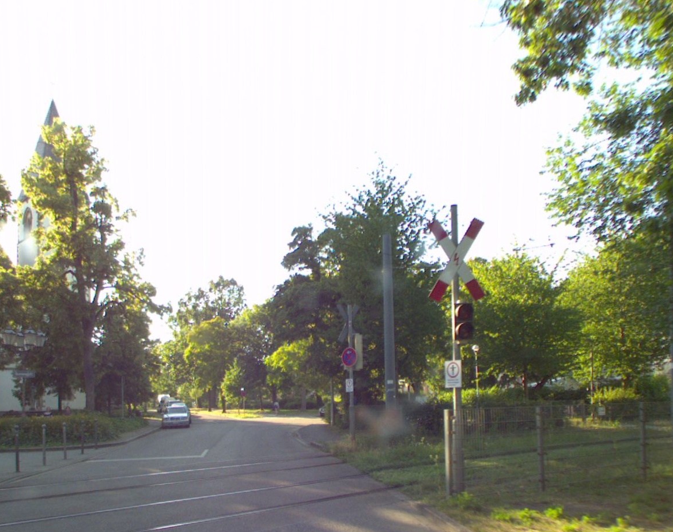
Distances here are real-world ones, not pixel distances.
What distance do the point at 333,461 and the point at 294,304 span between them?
45.8 feet

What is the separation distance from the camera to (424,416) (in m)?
20.4

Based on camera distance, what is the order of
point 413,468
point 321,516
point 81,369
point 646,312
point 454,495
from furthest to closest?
point 81,369 > point 646,312 > point 413,468 > point 454,495 > point 321,516

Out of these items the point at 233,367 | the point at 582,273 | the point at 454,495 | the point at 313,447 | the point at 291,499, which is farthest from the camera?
the point at 233,367

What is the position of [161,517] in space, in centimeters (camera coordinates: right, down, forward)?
(-223, 312, 644)

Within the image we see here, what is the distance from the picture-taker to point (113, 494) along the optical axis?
8.08 m

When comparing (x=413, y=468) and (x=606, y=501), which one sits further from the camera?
(x=413, y=468)

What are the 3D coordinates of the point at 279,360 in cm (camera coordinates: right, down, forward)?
(-615, 963, 5750)

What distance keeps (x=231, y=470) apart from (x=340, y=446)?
5.55 metres

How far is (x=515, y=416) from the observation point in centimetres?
2353

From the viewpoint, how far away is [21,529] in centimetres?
565

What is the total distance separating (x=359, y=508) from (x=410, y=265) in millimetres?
13095

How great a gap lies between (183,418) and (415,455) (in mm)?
23529

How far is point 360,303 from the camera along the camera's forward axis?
21.1m

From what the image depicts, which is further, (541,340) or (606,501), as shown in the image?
(541,340)

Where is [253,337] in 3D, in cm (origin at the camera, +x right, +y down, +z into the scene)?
(-1170, 952, 7567)

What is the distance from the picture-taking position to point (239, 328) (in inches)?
2970

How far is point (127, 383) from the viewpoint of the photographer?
36.8 m

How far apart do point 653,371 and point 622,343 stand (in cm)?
1433

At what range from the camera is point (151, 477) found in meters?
10.1

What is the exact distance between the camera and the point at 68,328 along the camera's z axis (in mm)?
27811

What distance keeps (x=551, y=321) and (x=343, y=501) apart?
835 inches

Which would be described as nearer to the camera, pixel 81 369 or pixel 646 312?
pixel 646 312
